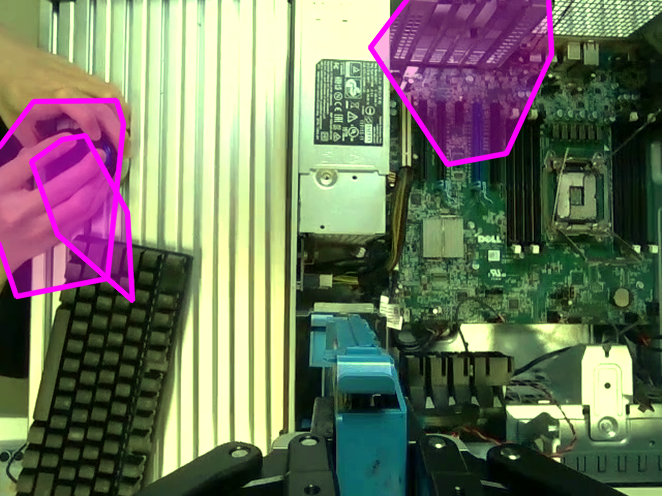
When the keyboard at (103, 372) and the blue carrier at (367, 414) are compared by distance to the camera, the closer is the blue carrier.
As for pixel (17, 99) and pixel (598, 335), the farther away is pixel (598, 335).
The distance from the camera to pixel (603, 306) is 0.448 meters.
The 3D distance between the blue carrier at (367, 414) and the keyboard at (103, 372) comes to 0.393 meters.
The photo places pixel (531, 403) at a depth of 0.366 meters.
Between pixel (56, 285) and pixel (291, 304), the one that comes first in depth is pixel (291, 304).
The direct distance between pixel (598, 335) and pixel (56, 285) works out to 0.606 meters.
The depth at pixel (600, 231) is 0.439 meters.
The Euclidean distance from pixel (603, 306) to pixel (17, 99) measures 0.641 meters.
